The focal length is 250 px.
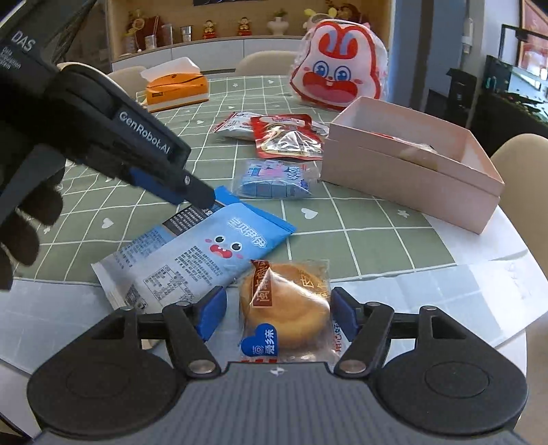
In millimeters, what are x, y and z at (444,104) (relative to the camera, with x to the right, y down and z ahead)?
(1475, -1113, 1682)

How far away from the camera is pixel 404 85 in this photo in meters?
2.533

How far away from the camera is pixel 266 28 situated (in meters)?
1.246

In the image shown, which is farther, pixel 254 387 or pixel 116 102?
pixel 116 102

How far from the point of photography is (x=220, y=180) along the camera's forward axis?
0.903 feet

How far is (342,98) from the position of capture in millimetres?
467

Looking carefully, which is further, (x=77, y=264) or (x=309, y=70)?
(x=309, y=70)

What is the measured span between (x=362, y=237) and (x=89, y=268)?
241mm

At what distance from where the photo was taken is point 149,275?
0.161 m

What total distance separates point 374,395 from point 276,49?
4.994 ft

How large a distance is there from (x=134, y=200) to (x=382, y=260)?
251 mm

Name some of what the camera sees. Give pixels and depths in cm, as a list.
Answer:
- red packet (287, 137): 32.4 cm
- open pink box (411, 165): 21.8 cm
- wrapped round pastry (286, 304): 12.5 cm
- rabbit-face bag (337, 73): 44.1 cm
- orange tissue box (176, 87): 50.8 cm

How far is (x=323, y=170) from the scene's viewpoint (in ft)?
0.898

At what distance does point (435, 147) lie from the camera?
1.135 feet

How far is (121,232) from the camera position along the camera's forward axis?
211 mm

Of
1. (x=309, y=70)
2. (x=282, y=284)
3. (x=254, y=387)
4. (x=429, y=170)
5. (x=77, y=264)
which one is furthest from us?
(x=309, y=70)

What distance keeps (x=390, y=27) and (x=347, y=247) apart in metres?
1.569

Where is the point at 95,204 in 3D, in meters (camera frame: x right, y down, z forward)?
(-0.213, -0.032, 0.243)
